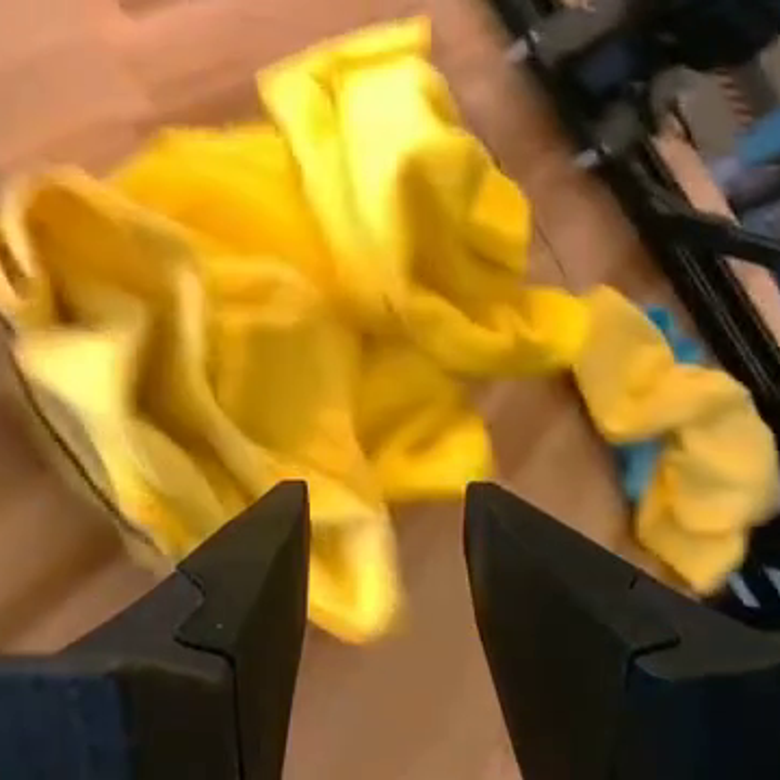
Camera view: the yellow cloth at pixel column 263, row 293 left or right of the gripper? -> left
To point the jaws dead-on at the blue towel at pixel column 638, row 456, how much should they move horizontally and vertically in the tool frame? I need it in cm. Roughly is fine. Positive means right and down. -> +21, +15
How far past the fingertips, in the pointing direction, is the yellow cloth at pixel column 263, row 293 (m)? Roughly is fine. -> 0.15
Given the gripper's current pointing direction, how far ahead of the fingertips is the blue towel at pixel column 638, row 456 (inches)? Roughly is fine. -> 14
